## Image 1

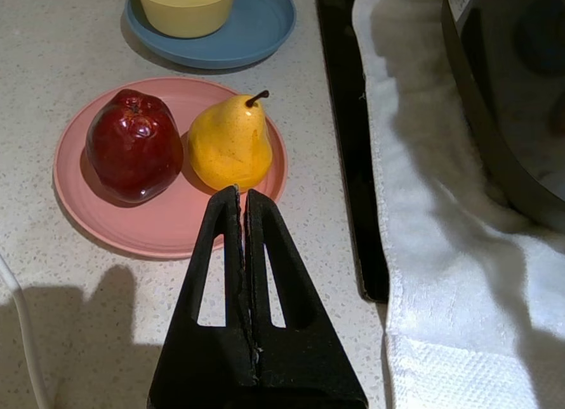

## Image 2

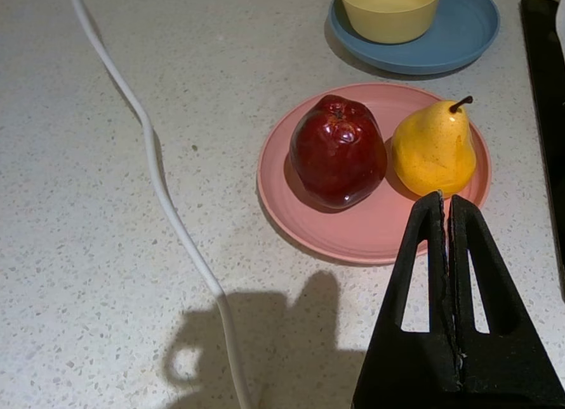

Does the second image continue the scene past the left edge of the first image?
yes
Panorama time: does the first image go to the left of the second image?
no
